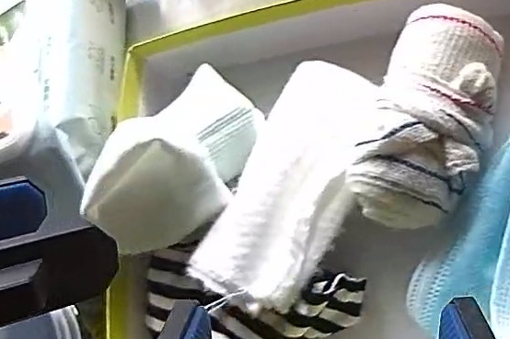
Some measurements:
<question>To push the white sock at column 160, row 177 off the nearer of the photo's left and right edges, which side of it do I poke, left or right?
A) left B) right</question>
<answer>B</answer>
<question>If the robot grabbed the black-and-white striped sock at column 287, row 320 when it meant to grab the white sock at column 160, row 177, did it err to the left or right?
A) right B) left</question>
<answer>A</answer>
